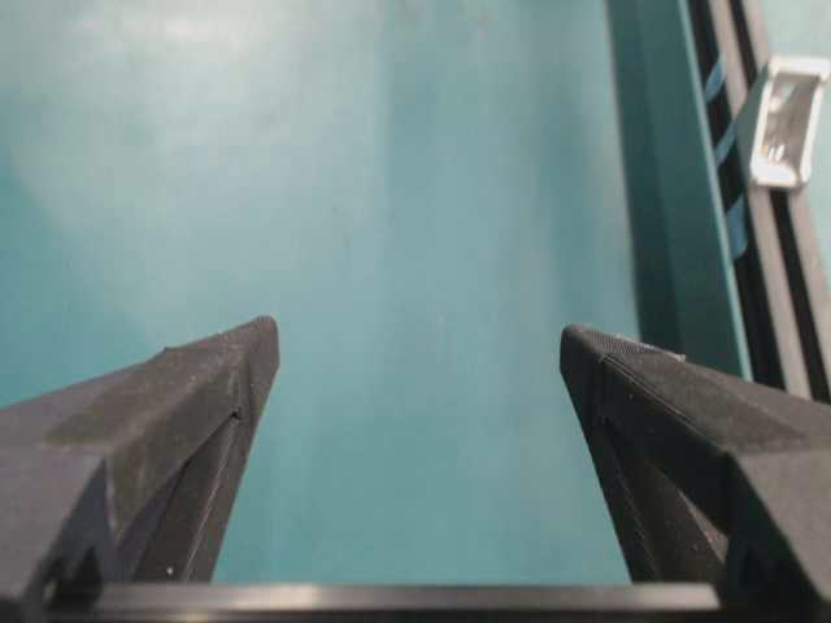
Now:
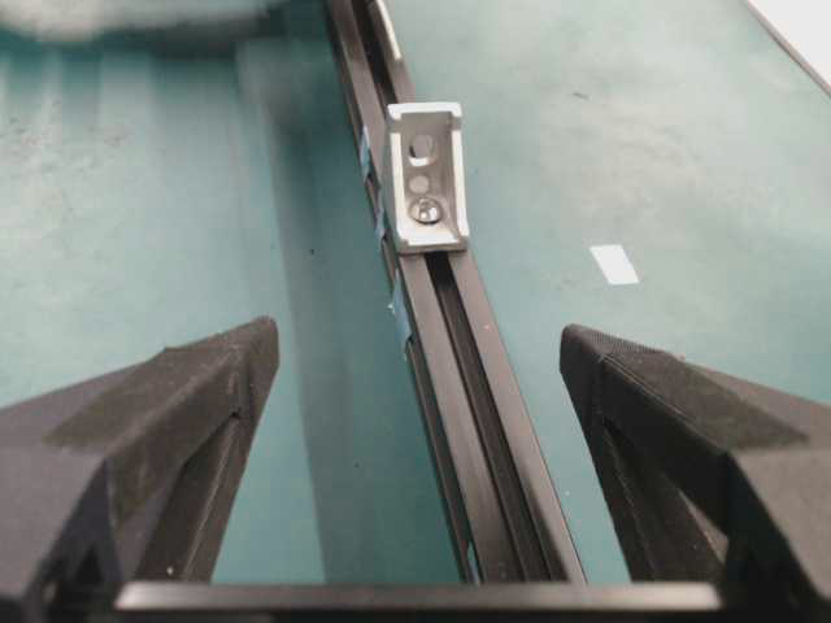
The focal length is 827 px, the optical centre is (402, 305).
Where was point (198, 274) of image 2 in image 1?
[551, 160]
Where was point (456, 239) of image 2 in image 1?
[797, 181]
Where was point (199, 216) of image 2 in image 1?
[551, 105]
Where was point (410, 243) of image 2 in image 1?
[759, 180]
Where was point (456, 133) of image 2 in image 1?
[818, 92]
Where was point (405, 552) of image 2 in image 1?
hidden
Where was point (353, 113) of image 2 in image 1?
[704, 35]
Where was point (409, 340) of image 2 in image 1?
[742, 258]
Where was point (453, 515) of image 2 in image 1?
hidden
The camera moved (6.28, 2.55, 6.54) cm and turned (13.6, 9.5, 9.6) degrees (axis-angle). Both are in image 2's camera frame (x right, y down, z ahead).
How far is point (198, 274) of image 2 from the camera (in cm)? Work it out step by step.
Match in image 1: (551, 160)
Lens distortion: small
Without the rotation = (551, 160) rotated by (-13.6, -9.5, -9.6) degrees = (402, 347)
Parallax in x = 402 − 198 = 204 px
Pixels from centre = 402 − 402 = 0 px
Depth = (focal length × move right − pixels from centre × move ahead) / parallax = (827 × 6.28 − 0 × 6.54) / 204 = (5193.56 − 0) / 204 = 5193.56 / 204 = 25.5 cm
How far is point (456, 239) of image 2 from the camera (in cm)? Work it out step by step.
Match in image 1: (797, 181)
Lens distortion: small
Without the rotation = (797, 181) rotated by (-13.6, -9.5, -9.6) degrees = (627, 331)
Parallax in x = 627 − 456 = 171 px
Pixels from centre = 627 − 402 = 225 px
Depth = (focal length × move right − pixels from centre × move ahead) / parallax = (827 × 6.28 − 225 × 6.54) / 171 = (5193.56 − 1471.5) / 171 = 3722.06 / 171 = 21.8 cm
